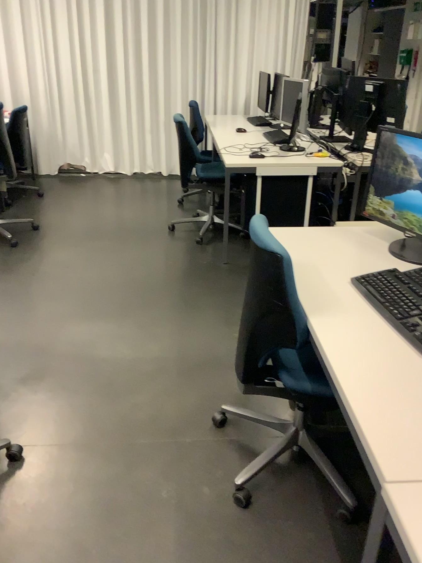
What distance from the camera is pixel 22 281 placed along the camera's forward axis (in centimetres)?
333

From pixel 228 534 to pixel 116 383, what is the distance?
93 cm

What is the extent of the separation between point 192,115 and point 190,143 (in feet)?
0.82

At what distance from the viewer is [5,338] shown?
2.70 meters

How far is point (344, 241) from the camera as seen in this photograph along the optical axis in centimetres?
204

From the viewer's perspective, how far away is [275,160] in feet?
11.3

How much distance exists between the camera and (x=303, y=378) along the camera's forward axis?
1.67 meters

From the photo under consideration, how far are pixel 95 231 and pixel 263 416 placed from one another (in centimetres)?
259

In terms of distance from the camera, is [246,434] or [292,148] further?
[292,148]

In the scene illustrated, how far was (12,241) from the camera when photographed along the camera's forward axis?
393cm

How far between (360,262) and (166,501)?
110 cm

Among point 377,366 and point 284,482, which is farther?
point 284,482

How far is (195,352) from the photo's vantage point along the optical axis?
262 cm

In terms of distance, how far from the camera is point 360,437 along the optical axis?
1.07 m

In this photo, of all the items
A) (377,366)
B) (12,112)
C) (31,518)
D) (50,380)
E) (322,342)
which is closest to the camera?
(377,366)

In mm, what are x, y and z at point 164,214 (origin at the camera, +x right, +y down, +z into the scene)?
(-429, -612, 4612)

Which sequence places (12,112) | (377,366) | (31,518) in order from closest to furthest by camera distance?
1. (377,366)
2. (31,518)
3. (12,112)

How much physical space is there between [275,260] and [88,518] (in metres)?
1.07

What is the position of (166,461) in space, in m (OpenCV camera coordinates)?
(-0.17, 0.69, 1.94)

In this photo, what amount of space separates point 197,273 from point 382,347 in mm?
2221

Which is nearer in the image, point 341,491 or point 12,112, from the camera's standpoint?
point 341,491

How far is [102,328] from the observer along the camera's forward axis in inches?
111

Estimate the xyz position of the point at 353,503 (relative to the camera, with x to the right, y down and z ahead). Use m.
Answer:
(0.48, 0.75, 1.71)
